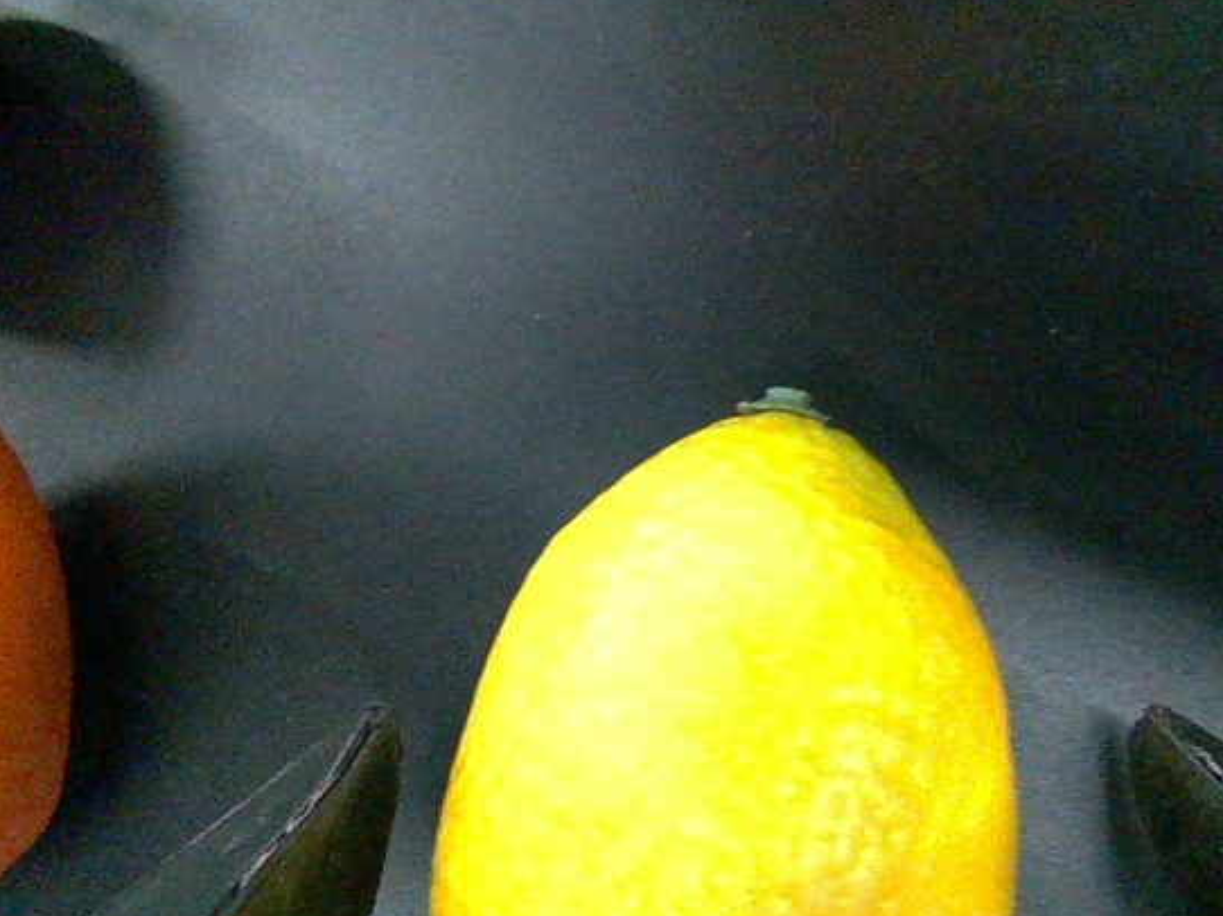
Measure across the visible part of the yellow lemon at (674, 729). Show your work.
True size ≈ 5.0 cm
Opposite edges: (463, 729), (1009, 729)
Size in pixels = 1009 - 463 = 546 px
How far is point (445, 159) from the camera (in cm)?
14.5
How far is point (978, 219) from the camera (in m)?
0.12
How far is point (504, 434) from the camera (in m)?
0.13
